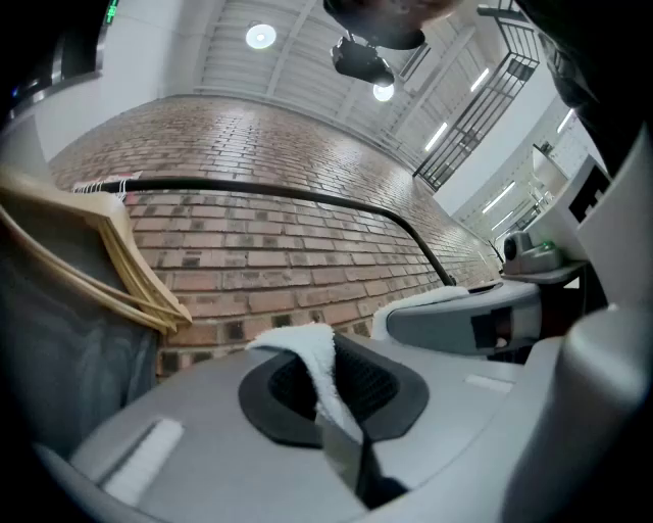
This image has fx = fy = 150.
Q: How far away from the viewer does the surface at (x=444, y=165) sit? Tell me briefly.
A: Approximately 2.84 m.
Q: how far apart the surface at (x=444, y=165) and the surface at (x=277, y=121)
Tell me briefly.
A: Roughly 3.74 m in a straight line.
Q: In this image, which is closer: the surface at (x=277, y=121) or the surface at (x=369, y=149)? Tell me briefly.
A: Should be the surface at (x=277, y=121).
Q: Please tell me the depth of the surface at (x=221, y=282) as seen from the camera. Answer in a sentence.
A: Its depth is about 0.34 m.
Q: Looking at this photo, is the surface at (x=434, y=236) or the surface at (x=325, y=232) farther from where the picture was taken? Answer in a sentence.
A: The surface at (x=434, y=236), it's more distant.
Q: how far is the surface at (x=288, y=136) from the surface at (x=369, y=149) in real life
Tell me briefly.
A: Somewhere around 2.21 m.
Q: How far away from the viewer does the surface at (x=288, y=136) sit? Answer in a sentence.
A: It's 1.17 m away.
